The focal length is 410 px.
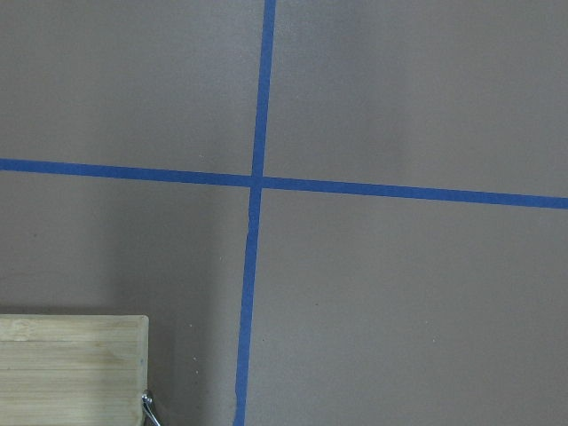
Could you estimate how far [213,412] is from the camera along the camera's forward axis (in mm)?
356

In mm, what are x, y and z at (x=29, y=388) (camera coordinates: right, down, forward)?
(-208, 145, 333)

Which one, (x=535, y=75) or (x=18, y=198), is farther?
(x=535, y=75)

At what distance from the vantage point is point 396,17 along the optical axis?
0.384m

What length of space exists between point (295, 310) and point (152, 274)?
13.0 cm

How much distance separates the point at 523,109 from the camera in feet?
1.263

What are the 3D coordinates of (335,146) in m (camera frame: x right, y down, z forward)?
(0.046, -0.059, 0.374)

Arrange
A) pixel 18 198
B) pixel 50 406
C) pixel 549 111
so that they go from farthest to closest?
pixel 549 111 → pixel 18 198 → pixel 50 406

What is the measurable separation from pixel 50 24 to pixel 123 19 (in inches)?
2.59

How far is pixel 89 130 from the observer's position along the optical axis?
14.33 inches

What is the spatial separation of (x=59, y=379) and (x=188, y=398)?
107mm

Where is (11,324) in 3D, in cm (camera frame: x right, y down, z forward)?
(-22.4, 9.3, 33.6)

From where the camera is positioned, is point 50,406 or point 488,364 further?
point 488,364

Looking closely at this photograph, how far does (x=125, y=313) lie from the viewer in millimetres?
357

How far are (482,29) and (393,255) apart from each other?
0.231m

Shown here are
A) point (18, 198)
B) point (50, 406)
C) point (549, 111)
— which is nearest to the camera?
point (50, 406)

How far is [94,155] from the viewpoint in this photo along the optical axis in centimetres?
36.3

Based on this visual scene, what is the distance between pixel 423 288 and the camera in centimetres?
37.1

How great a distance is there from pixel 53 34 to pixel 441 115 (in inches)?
14.22

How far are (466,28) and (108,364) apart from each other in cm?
43.9

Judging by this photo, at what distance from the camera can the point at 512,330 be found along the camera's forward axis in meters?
0.373

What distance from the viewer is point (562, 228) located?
0.381 meters

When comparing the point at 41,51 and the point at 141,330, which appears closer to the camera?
the point at 141,330
